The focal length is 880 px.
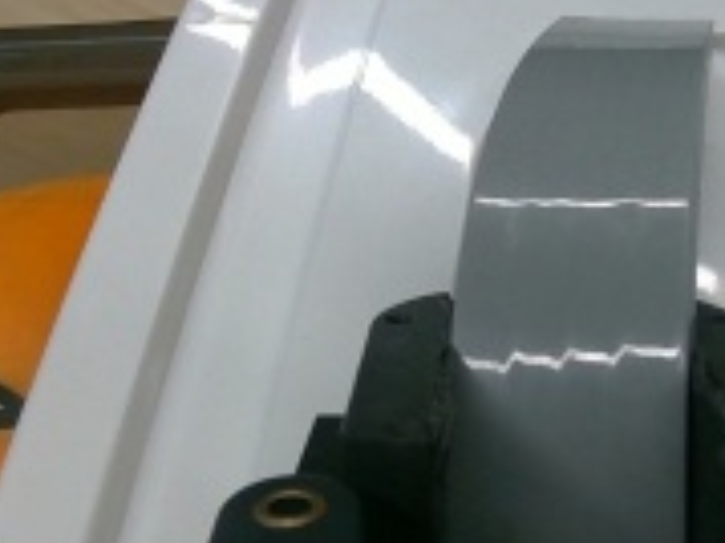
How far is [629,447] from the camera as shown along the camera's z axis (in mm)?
78

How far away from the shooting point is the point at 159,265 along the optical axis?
0.442 feet

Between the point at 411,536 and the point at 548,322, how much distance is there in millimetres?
25

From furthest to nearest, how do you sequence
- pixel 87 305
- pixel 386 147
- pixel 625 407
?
pixel 386 147 → pixel 87 305 → pixel 625 407

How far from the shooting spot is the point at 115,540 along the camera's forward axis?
0.111 m

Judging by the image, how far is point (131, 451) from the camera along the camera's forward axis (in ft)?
0.390

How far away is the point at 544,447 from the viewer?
0.261 ft

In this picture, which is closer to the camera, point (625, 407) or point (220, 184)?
point (625, 407)

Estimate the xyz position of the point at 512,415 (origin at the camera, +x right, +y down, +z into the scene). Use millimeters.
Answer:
(14, 13, 81)

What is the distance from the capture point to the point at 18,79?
0.963 feet

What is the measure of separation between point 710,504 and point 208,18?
133mm

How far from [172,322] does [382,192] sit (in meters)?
0.041

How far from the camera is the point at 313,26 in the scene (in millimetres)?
173

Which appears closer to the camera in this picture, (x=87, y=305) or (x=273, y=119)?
(x=87, y=305)

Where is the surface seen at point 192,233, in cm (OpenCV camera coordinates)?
(-2.6, -0.6, 14.1)

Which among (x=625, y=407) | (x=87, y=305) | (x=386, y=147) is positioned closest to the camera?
(x=625, y=407)

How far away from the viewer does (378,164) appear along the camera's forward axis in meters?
0.153

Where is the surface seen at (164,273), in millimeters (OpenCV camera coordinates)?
(-28, 0, 133)

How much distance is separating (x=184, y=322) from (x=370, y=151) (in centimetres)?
4.4

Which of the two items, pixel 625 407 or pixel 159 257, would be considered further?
pixel 159 257

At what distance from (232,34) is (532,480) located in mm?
116

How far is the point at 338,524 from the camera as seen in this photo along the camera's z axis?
67mm

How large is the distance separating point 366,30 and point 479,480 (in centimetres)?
11.2
